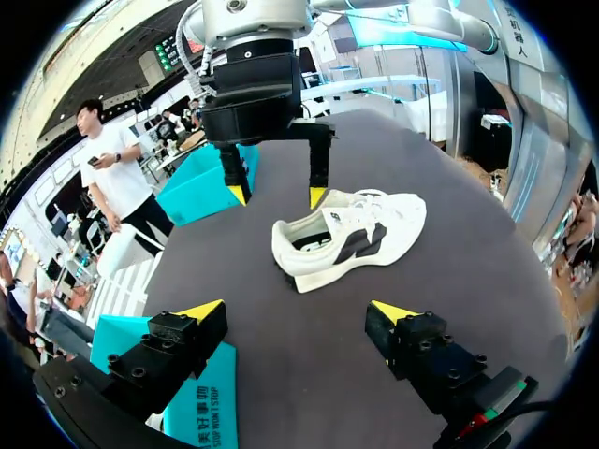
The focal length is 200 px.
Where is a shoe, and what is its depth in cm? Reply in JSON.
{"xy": [360, 228], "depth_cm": 27.6}
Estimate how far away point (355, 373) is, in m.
0.211
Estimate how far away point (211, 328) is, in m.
0.080
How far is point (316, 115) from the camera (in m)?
1.490
